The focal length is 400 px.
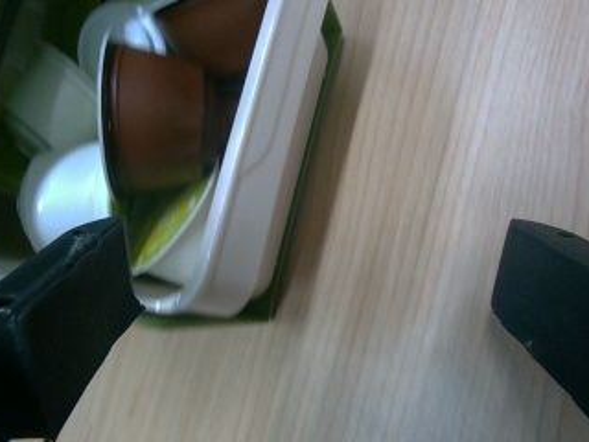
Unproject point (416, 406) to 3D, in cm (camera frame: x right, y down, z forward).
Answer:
(3.7, 5.6, 12.3)

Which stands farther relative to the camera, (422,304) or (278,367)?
(278,367)

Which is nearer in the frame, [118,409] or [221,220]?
[221,220]

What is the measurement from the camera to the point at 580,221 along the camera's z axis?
0.10 meters

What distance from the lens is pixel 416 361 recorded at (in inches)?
4.97

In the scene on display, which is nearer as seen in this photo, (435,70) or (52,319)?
(52,319)

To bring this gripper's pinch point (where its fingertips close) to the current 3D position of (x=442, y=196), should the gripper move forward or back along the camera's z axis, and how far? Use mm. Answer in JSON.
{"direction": "forward", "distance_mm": 20}

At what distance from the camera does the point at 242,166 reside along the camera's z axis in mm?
121

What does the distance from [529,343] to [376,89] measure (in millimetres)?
116

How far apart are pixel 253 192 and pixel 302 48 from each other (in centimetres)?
5.0

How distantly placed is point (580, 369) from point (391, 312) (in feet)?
0.22

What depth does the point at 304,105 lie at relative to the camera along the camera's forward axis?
143 millimetres

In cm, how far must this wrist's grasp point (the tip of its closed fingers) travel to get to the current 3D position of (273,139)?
3.9

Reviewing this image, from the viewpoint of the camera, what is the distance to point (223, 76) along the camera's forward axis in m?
0.13

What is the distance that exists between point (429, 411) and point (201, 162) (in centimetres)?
10.4

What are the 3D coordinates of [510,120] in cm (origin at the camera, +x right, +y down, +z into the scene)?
(6.6, -3.1, 12.4)

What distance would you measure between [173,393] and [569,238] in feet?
0.68

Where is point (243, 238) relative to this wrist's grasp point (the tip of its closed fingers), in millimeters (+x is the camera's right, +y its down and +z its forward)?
(-20, -2, 12)

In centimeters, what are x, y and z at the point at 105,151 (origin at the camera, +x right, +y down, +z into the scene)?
(-5.6, -2.1, 11.6)

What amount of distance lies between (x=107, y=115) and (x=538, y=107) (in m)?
0.13

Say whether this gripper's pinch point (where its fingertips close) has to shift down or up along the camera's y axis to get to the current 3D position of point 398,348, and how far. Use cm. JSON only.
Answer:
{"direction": "down", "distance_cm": 3.4}

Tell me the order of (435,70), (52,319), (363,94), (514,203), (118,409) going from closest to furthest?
(52,319), (514,203), (435,70), (363,94), (118,409)

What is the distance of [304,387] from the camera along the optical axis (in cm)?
15.5

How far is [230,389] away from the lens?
0.609 feet

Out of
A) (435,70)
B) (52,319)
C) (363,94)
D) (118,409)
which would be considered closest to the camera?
(52,319)

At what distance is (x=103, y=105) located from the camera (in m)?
0.11

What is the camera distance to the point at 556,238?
80 millimetres
